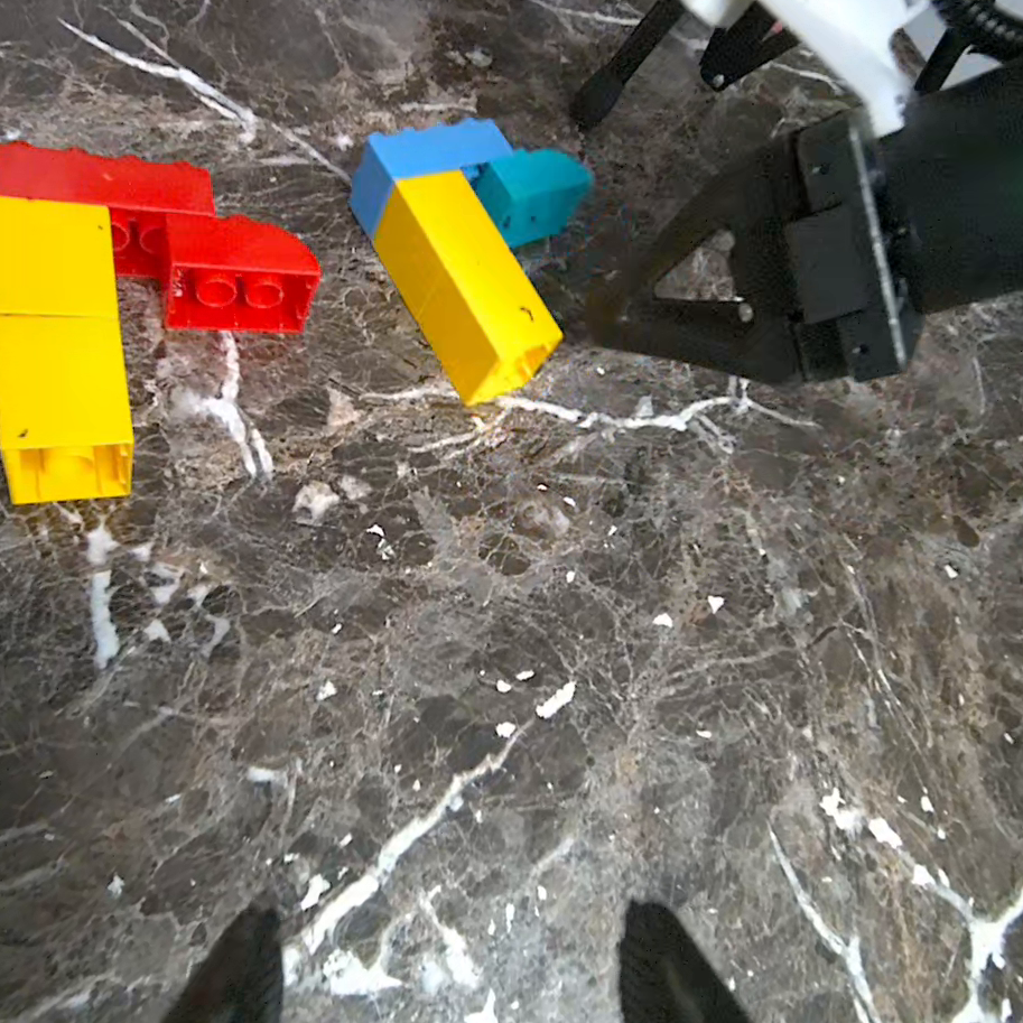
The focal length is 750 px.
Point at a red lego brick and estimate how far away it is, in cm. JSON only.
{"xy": [239, 280], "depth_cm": 25.2}
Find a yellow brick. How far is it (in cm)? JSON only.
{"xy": [477, 308], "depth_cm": 27.2}
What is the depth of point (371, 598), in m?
0.245
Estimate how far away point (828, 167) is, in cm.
19.9
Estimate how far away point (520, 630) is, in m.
0.261
